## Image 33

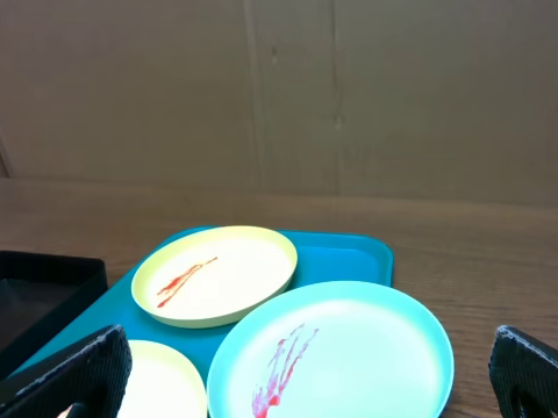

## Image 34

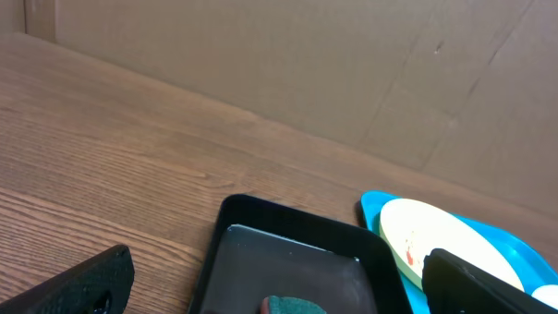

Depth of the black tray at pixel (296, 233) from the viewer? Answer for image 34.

About 13.3 inches.

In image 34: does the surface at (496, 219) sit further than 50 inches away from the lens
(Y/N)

N.

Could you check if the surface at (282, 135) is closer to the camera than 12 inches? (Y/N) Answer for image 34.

N.

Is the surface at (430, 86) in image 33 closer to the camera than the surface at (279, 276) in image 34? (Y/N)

N.

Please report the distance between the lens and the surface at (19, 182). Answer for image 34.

About 11.6 inches.

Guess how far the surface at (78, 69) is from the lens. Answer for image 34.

About 21.1 inches.

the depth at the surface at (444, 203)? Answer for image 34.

About 21.9 inches.

